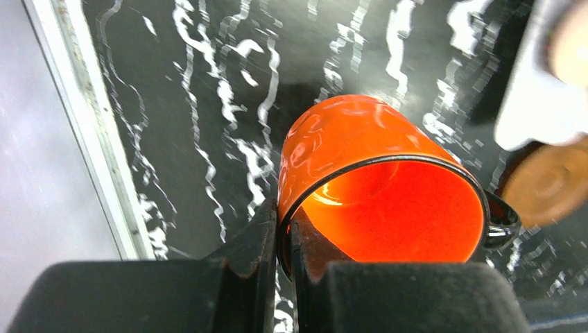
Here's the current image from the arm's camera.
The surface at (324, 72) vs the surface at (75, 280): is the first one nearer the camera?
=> no
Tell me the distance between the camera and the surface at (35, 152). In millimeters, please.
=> 203
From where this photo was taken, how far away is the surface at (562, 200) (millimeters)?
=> 319
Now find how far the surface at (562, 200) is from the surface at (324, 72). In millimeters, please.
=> 305
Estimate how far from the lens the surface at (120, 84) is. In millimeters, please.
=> 200
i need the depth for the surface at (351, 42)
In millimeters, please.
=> 211
